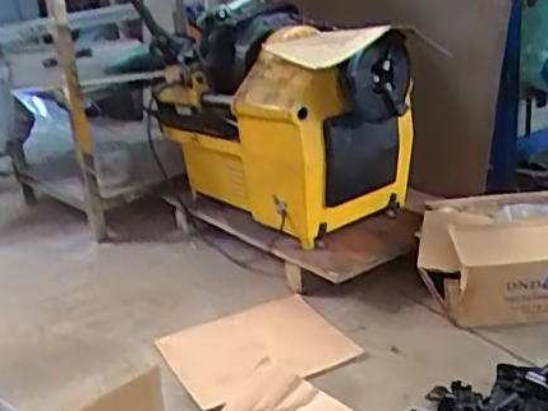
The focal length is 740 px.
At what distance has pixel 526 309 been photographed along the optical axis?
1.319 metres

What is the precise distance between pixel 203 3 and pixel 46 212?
765 mm

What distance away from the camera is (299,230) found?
5.073 feet

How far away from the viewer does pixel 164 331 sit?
1472mm

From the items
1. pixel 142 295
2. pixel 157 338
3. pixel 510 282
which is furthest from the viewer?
pixel 142 295

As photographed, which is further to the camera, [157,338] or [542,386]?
[157,338]

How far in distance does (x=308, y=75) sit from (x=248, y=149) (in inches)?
9.73

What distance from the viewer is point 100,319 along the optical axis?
156.0cm

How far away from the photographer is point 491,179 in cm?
217.1

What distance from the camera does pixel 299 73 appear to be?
1498 millimetres

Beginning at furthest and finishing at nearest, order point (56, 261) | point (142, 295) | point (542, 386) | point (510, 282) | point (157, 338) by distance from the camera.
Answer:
1. point (56, 261)
2. point (142, 295)
3. point (157, 338)
4. point (510, 282)
5. point (542, 386)

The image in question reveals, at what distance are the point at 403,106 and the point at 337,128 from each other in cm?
13.9

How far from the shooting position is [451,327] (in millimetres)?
1343

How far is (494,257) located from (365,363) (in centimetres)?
29.3

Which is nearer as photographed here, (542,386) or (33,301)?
(542,386)

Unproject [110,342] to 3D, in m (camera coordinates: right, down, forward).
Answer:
(-0.316, 0.266, 1.437)

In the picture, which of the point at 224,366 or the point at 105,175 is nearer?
the point at 224,366

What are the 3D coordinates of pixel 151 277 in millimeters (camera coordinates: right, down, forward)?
(-286, 169, 1737)

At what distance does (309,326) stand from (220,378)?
0.759 feet

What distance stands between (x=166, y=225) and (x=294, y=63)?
25.27 inches

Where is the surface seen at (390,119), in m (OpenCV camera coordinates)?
(0.240, -0.178, 1.536)

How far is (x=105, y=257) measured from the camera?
6.013 ft

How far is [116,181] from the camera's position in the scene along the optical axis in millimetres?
1971
